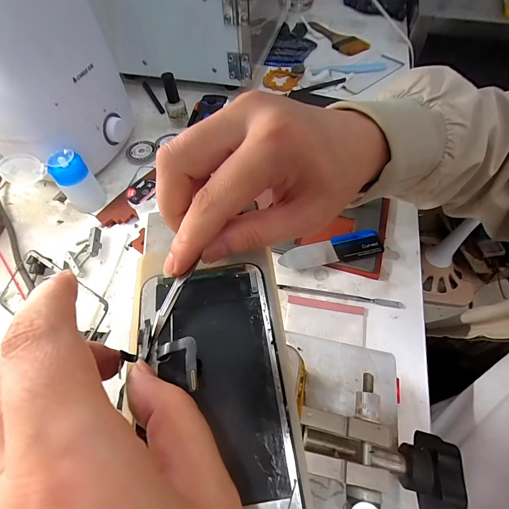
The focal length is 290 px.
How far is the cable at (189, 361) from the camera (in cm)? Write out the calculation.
Opposite edges: (190, 336), (191, 392)
True span ≈ 2.5 cm
Span in pixels = √((191 - 190)² + (392 - 336)²) = 56 px
Distance from the camera = focal length · true span / span in pixels = 290 · 2.5 / 56 = 12.9 cm
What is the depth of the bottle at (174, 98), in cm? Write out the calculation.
Opposite edges: (166, 72), (181, 128)
True span ≈ 9.2 cm
Span in pixels = √((181 - 166)² + (128 - 72)²) = 58 px
Distance from the camera = focal length · true span / span in pixels = 290 · 9.2 / 58 = 46.0 cm
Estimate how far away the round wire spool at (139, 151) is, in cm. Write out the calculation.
Opposite edges: (125, 152), (156, 152)
True span ≈ 4.7 cm
Span in pixels = 156 - 125 = 31 px
Distance from the camera = focal length · true span / span in pixels = 290 · 4.7 / 31 = 44.0 cm
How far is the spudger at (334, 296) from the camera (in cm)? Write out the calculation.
Opposite edges: (277, 286), (404, 306)
True span ≈ 14.1 cm
Span in pixels = √((404 - 277)² + (306 - 286)²) = 129 px
Distance from the camera = focal length · true span / span in pixels = 290 · 14.1 / 129 = 31.7 cm
